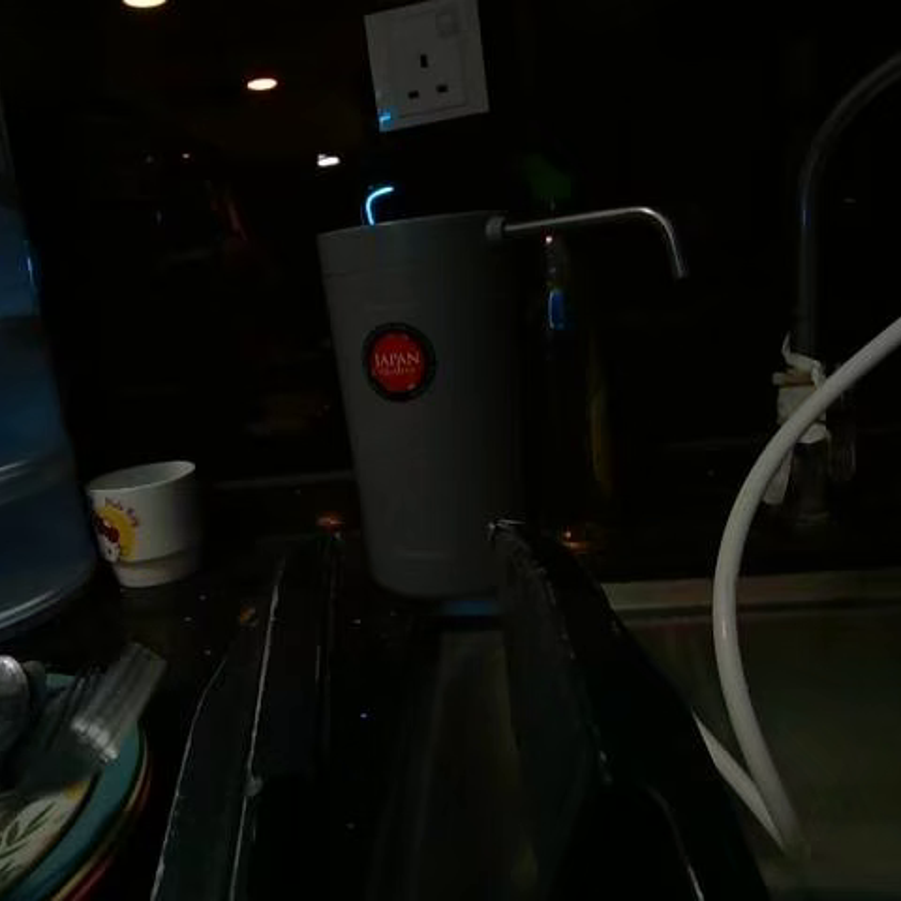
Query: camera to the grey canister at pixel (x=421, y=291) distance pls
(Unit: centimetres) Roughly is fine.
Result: ~45 cm.
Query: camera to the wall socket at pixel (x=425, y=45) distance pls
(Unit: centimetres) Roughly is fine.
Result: ~55 cm.
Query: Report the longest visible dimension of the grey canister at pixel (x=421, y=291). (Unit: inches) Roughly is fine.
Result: ~9 in.
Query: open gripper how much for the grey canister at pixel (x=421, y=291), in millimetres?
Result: ~109 mm.
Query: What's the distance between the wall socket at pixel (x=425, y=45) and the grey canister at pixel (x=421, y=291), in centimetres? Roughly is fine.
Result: ~22 cm.
